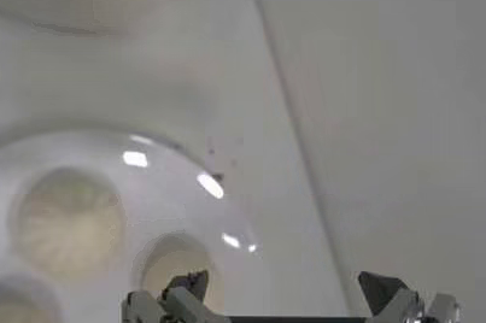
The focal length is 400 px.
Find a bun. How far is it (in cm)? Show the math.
Location: (68, 219)
Edges: (26, 194), (114, 253)
Size in pixels = sqrt((114 - 26)^2 + (253 - 194)^2) = 106 px
Real size ≈ 8.2 cm
Distance = focal length * real size / size in pixels = 400 * 8.2 / 106 = 30.9 cm
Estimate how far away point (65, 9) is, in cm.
37.4
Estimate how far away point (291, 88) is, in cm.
56.1
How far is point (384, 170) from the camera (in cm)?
48.0
